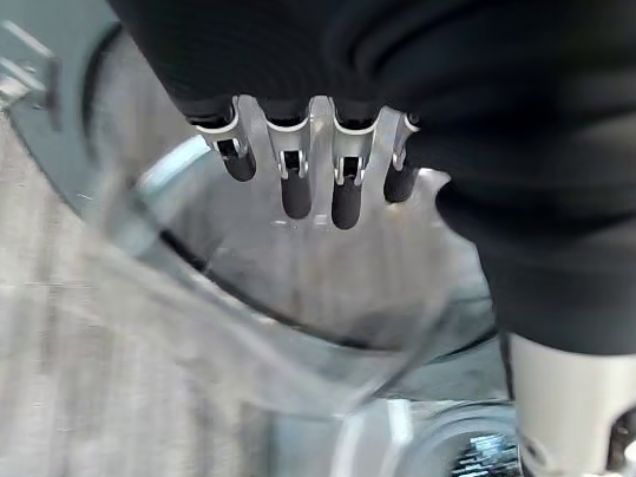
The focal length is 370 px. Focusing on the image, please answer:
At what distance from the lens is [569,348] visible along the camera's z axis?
0.07 m

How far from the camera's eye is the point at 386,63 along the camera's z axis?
66mm

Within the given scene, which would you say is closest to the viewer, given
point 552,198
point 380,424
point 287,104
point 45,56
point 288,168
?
point 552,198

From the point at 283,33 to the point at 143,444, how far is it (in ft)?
2.16

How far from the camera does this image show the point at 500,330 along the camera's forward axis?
0.08 meters

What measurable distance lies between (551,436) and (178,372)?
25.12 inches

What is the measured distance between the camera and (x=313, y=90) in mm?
84

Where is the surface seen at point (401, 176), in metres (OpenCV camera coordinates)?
(0.037, -0.027, 0.163)

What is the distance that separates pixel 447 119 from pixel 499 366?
12.61 inches

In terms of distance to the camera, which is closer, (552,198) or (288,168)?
(552,198)

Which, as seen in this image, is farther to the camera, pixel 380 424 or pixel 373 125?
pixel 380 424

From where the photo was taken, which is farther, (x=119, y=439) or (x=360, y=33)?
(x=119, y=439)

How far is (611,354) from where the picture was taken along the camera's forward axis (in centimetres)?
6.1

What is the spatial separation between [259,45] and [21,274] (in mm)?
624

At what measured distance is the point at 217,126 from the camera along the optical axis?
131 millimetres

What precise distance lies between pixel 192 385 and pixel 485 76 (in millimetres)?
675

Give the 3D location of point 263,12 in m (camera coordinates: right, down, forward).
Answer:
(-0.009, -0.039, 0.067)

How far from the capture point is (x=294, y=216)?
20.5 centimetres

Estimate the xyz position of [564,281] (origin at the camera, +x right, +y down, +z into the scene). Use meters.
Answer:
(0.041, 0.007, 0.060)

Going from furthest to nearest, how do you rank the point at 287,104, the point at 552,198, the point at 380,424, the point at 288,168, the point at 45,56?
the point at 380,424 > the point at 45,56 > the point at 288,168 > the point at 287,104 > the point at 552,198

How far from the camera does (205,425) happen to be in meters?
0.62

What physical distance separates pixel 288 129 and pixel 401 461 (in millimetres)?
458

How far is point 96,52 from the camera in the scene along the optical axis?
0.27 meters
